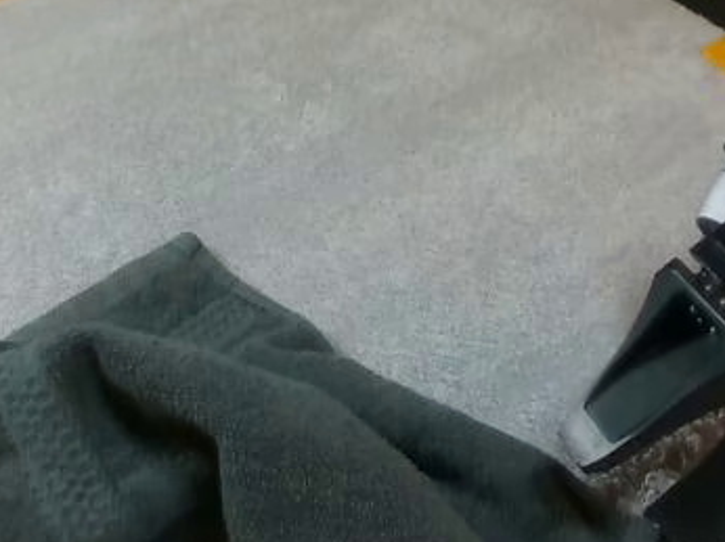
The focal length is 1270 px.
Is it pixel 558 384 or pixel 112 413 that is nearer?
pixel 112 413

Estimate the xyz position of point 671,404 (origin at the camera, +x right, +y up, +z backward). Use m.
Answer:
(0.099, -0.043, -0.405)

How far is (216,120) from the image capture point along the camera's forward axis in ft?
2.21

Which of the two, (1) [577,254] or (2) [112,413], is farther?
(1) [577,254]

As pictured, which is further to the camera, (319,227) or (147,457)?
(319,227)

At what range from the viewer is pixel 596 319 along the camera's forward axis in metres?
0.59

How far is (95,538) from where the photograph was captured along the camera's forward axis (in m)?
0.43

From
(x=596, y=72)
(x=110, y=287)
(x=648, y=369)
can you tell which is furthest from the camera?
(x=596, y=72)

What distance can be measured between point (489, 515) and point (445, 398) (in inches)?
3.40

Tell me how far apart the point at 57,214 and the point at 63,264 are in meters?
0.04

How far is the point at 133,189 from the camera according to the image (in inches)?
24.59

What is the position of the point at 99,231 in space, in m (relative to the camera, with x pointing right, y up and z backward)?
(-0.122, 0.018, -0.600)

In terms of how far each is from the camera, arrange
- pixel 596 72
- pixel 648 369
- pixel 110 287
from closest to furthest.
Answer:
1. pixel 648 369
2. pixel 110 287
3. pixel 596 72

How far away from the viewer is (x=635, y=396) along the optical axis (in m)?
0.42

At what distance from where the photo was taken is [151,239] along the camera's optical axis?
60.1 centimetres

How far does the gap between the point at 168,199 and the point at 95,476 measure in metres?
0.21

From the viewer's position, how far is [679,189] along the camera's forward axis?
670mm

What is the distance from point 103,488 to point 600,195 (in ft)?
1.06

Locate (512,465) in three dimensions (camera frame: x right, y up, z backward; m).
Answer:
(0.056, -0.072, -0.470)

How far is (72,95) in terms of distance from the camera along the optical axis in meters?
0.68

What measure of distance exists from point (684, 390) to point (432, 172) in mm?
278

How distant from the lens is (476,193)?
2.130 ft

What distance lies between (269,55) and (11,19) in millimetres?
141
